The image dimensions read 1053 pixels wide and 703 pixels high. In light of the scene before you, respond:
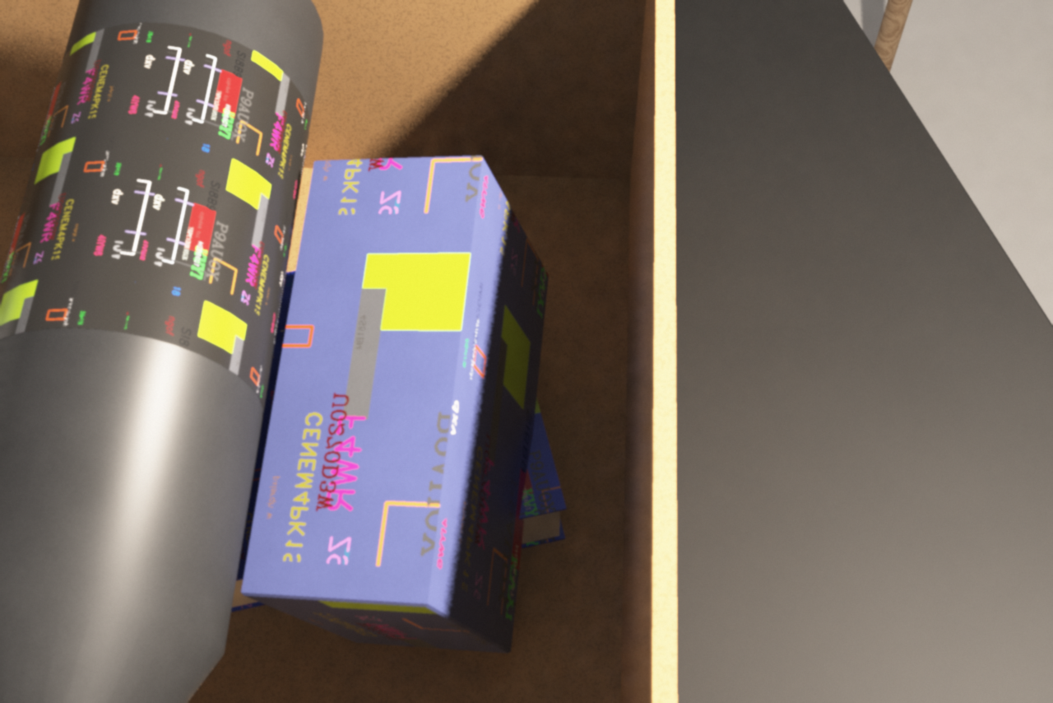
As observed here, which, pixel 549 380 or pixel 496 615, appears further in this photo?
pixel 549 380

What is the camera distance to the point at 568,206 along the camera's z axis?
0.60 metres

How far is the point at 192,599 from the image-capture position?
1.214 ft

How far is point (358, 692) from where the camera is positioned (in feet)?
1.60

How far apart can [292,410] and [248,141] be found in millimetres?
89

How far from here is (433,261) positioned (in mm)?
432

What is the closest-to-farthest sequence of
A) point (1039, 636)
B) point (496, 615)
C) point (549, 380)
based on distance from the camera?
point (496, 615) < point (1039, 636) < point (549, 380)

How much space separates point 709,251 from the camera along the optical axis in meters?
0.59

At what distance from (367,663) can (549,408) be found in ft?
0.42

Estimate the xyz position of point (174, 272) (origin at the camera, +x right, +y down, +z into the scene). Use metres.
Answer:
(-0.105, -0.024, 0.399)

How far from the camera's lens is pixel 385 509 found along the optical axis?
0.41m

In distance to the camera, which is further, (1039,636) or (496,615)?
(1039,636)

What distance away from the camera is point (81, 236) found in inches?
15.71

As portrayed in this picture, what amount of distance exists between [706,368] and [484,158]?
0.14 metres

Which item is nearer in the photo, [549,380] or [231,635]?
[231,635]

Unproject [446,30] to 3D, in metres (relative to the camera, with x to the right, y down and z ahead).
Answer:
(-0.032, -0.129, 0.534)

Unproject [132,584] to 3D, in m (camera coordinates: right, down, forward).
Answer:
(-0.106, 0.063, 0.357)

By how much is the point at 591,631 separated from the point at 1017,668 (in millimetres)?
158

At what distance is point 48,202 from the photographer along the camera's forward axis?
1.350 feet

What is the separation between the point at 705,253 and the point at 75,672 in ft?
1.10

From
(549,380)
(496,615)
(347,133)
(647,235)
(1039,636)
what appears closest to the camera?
(647,235)

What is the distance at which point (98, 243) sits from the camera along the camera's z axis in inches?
15.64

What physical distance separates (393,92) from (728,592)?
25.0cm
